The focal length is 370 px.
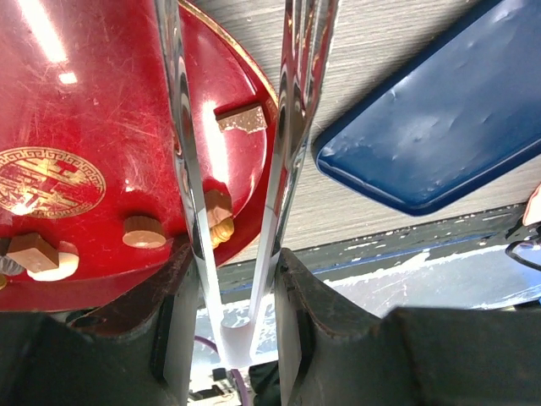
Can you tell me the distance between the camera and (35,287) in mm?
309

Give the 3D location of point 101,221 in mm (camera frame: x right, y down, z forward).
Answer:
(-125, 13, 260)

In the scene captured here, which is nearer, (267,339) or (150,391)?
(150,391)

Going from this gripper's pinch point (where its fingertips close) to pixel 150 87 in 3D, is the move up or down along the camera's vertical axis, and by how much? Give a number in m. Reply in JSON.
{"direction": "up", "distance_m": 0.077}

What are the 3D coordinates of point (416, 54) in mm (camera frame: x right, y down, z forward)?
(81, -83, 211)

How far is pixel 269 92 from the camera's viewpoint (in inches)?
7.01

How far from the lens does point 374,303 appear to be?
630 mm

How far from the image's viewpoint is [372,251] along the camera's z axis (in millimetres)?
444

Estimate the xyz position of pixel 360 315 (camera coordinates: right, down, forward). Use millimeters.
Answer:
(18, 23, 77)

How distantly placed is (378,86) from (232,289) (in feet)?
0.970

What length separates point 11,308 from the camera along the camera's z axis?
0.295 metres

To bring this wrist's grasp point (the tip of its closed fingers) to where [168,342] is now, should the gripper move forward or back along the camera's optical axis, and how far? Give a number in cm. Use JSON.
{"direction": "back", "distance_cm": 6.3}

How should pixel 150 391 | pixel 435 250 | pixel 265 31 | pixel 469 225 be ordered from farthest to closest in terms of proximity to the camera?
1. pixel 435 250
2. pixel 469 225
3. pixel 265 31
4. pixel 150 391

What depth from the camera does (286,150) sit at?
0.369ft

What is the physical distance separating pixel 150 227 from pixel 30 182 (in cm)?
8.3

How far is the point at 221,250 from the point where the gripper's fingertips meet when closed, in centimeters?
16.5

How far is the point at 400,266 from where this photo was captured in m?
0.505

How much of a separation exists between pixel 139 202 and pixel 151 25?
13.2 cm

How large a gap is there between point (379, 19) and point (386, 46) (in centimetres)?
1.9

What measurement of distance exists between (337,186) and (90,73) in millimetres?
205

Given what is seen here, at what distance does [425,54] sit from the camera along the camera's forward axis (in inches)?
8.10

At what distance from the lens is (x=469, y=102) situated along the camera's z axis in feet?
0.836

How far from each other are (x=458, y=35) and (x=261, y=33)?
103 millimetres

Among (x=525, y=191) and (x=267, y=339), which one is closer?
(x=525, y=191)

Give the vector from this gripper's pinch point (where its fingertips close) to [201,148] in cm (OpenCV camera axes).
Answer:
(-2.8, -5.3, 7.7)

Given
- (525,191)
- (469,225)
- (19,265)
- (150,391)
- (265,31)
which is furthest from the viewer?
(469,225)

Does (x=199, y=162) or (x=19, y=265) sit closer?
(x=199, y=162)
